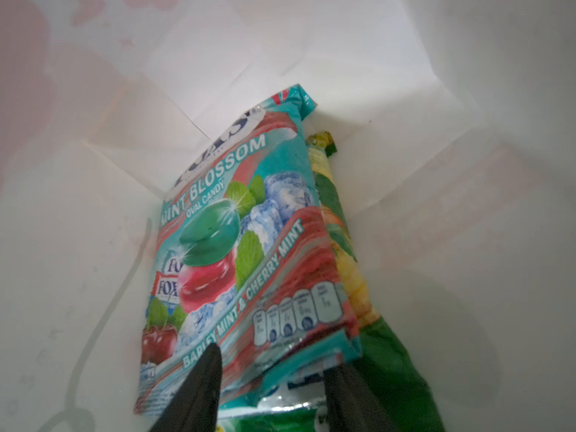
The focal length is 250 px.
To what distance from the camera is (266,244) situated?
119 millimetres

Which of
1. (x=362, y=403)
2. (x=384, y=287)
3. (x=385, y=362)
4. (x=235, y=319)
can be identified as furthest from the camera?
(x=384, y=287)

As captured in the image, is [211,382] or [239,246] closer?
[211,382]

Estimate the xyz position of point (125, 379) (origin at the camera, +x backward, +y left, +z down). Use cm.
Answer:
(-13.9, 9.4, 8.8)

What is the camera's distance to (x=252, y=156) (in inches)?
5.44

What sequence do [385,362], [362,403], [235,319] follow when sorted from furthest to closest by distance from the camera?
[235,319], [385,362], [362,403]

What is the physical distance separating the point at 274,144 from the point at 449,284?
4.39 inches

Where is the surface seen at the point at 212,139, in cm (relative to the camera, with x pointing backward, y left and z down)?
(-17.4, 5.4, -5.1)

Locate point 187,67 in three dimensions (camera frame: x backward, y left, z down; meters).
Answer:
(-0.140, 0.058, -0.081)

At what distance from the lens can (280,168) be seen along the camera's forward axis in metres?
0.126

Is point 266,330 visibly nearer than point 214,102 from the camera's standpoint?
Yes

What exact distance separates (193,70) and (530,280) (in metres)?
0.195

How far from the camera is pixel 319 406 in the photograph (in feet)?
0.321

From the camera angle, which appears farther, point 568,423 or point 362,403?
point 568,423

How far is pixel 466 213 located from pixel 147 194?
0.676 feet

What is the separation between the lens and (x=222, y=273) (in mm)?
133

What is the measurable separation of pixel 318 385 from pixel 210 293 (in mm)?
70

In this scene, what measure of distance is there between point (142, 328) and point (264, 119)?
0.480 feet

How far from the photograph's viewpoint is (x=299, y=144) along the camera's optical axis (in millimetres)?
132

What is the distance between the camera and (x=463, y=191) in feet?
0.432

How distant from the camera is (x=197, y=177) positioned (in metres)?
0.164

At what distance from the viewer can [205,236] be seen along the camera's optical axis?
5.73 inches

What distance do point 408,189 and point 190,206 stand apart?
0.132 metres
